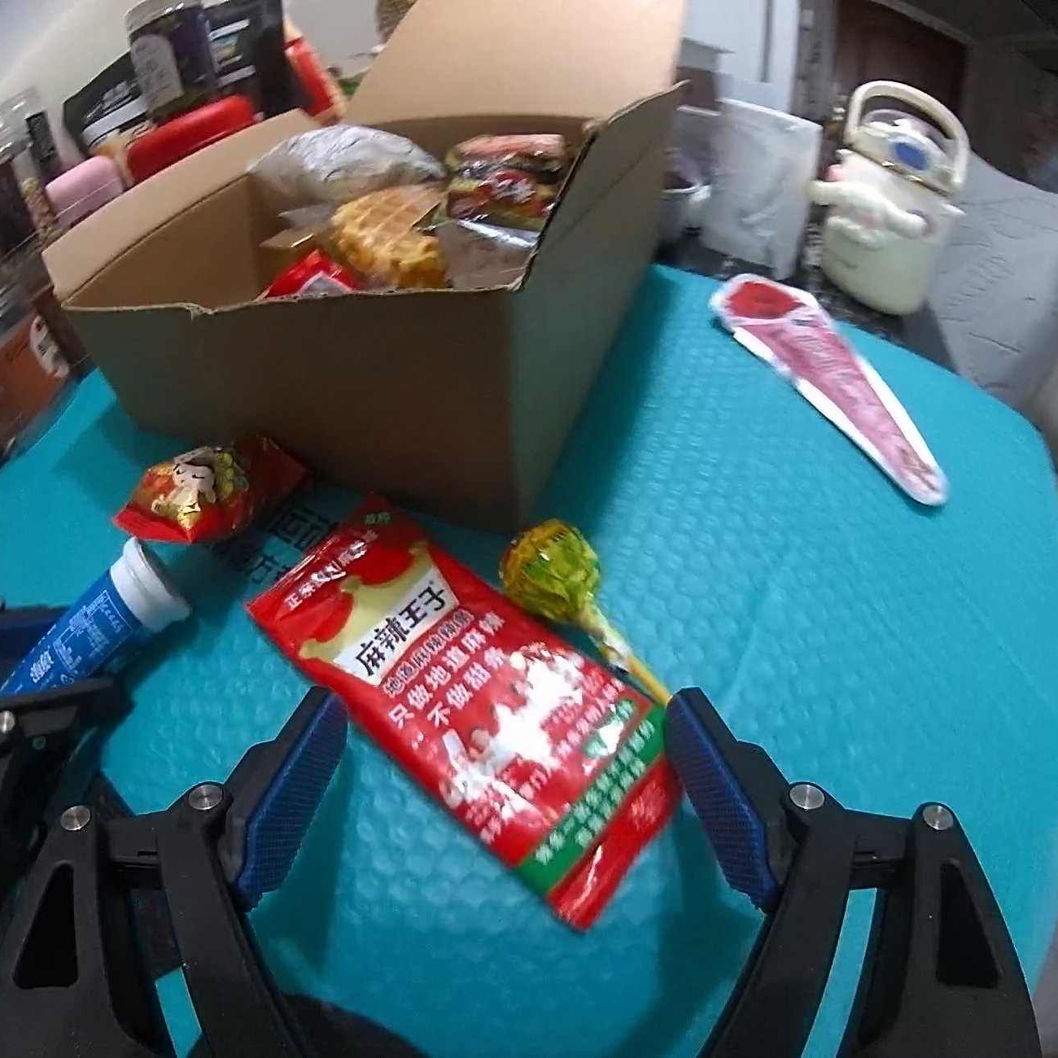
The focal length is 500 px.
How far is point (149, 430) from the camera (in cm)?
21.1
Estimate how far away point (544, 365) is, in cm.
12.4
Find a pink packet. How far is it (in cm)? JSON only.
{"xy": [781, 325], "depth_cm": 20.7}
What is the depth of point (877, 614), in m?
0.133
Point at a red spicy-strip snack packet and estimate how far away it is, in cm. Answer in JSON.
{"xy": [527, 740], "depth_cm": 11.5}
